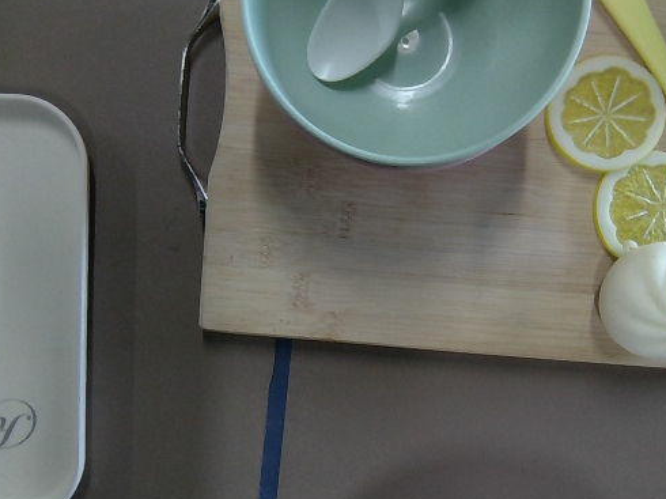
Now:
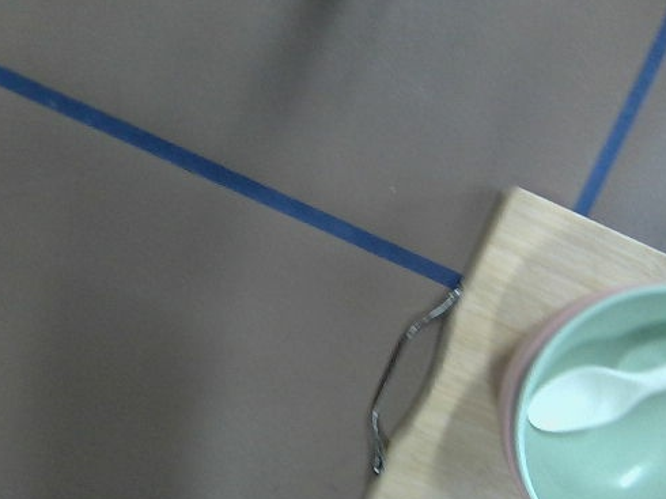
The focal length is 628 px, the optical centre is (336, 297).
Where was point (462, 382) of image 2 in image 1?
[254, 80]
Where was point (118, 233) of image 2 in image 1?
out of view
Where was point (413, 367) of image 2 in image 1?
[209, 91]
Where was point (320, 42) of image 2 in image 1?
out of view
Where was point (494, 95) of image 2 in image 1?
out of view
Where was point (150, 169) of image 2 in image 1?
out of view
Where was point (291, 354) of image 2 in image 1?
[77, 117]
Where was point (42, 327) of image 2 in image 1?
out of view
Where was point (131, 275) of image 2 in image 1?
out of view
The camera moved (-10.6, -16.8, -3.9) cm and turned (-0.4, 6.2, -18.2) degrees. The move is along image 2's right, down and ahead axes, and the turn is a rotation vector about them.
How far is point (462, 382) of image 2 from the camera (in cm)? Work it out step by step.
Match in image 1: (254, 80)
Lens distortion: small
Without the rotation = (254, 80) rotated by (0.4, -6.2, 18.2) degrees = (259, 46)
Disparity in y = 46 − 382 = -336 px
Pixels from centre = 46 − 297 = -251 px
Depth = (focal length × move down − pixels from centre × move ahead) / disparity = (628 × (-16.8) − (-251) × (-3.9)) / (-336) = (-10550.4 − 978.9) / (-336) = -11529.3 / (-336) = 34.3 cm
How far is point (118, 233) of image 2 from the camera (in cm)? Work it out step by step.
Match in image 1: out of view, so can't triangulate
Depth ≈ 33.4 cm
